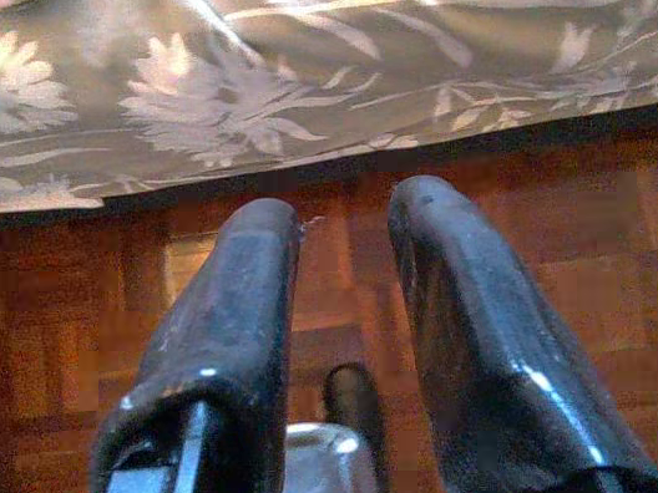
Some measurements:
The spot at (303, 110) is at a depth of forty-three centimetres.
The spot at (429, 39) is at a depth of thirty-seven centimetres.
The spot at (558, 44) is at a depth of forty-one centimetres.
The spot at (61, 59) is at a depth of thirty-three centimetres.
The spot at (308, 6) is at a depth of thirty-three centimetres.
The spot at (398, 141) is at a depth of fifty-three centimetres.
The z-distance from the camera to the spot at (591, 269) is sixty-nine centimetres.
